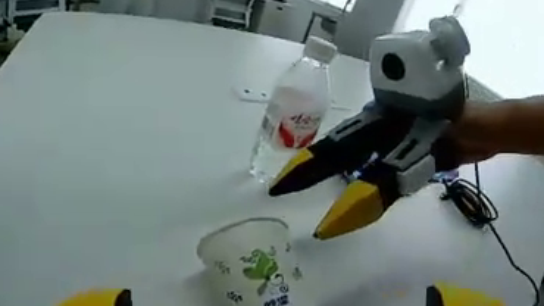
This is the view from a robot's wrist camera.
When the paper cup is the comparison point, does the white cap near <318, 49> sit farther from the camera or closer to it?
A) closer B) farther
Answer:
B
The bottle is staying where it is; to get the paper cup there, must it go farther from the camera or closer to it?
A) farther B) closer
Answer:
A
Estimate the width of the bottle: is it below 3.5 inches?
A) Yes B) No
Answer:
A
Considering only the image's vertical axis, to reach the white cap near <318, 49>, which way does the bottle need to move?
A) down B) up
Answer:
B
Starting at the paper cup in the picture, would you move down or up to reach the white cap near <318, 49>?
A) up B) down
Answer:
A
